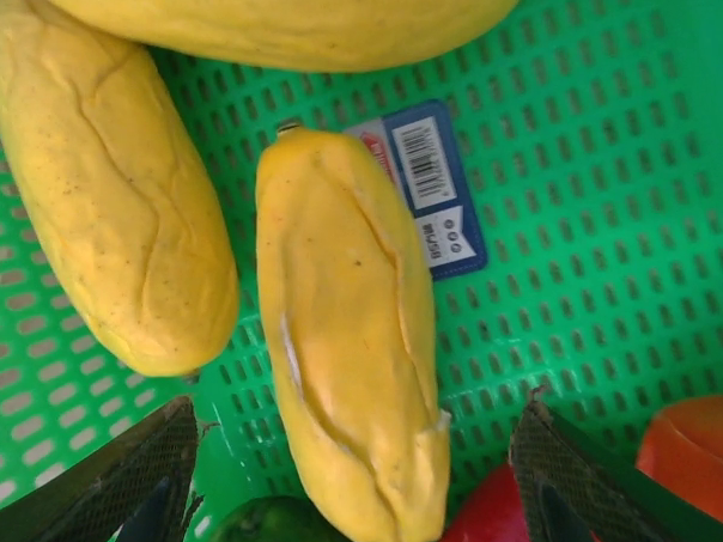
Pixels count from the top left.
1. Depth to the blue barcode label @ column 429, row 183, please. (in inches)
5.8 inches
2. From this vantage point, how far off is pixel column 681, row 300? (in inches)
5.5 inches
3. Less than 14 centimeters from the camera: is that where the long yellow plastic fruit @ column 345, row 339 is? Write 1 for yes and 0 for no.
1
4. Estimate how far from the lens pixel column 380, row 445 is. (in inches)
4.7 inches
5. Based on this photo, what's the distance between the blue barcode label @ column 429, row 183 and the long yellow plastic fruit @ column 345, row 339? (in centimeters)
6.0 centimeters
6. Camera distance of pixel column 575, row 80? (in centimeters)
13.5 centimeters
